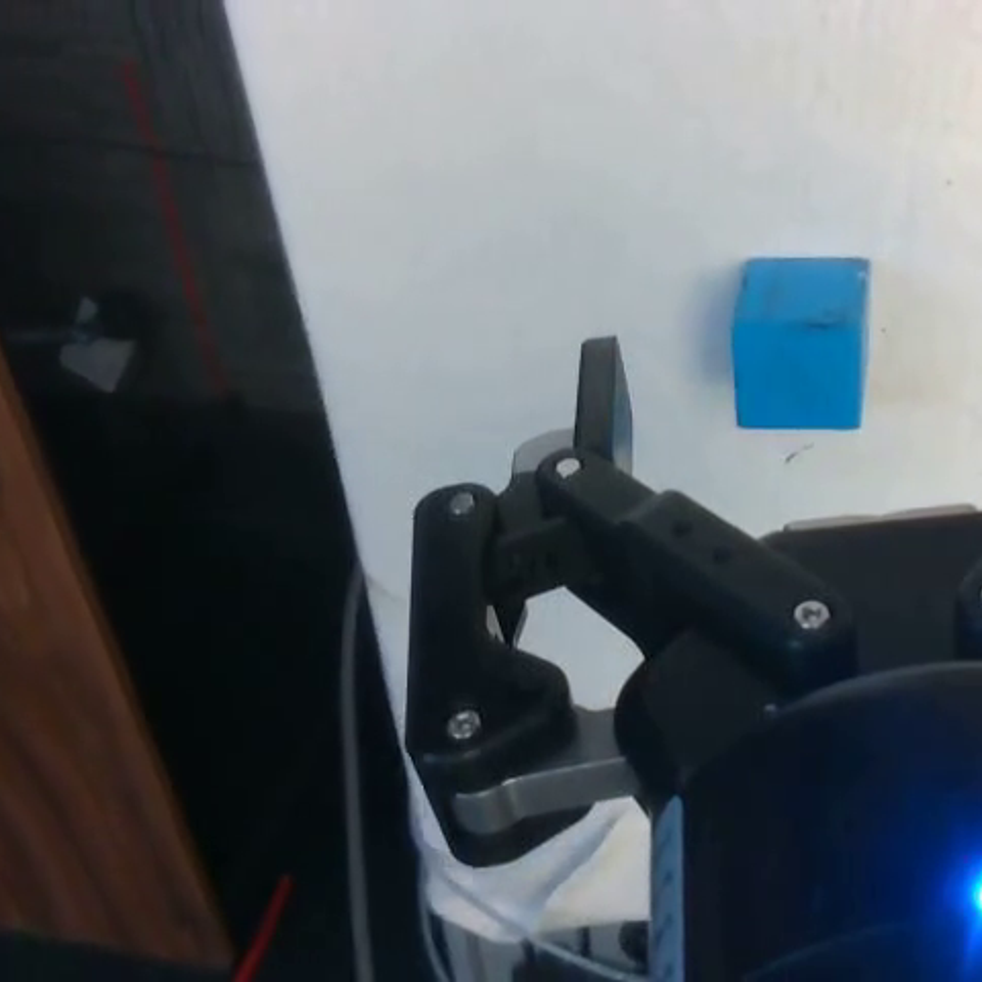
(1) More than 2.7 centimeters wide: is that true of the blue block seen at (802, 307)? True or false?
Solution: True
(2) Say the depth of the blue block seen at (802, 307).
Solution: Looks like 46.6 centimeters.
